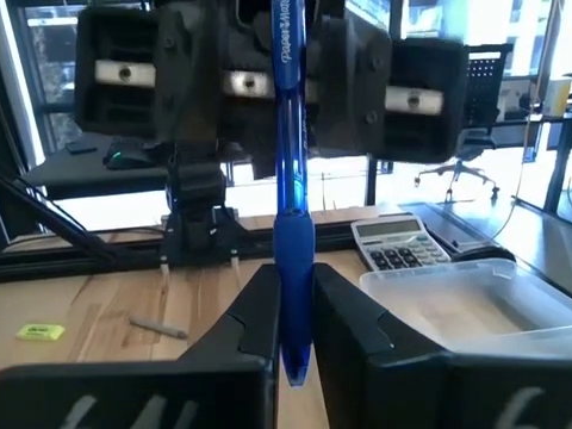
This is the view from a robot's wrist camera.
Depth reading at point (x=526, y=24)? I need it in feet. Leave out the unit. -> 11.6
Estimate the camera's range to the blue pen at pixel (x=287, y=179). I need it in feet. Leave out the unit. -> 0.4
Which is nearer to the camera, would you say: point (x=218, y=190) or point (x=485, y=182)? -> point (x=218, y=190)
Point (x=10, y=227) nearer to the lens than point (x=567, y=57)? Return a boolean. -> True
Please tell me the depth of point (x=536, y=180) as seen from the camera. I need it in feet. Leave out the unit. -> 11.0
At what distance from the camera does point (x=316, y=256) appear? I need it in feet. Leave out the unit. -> 2.0
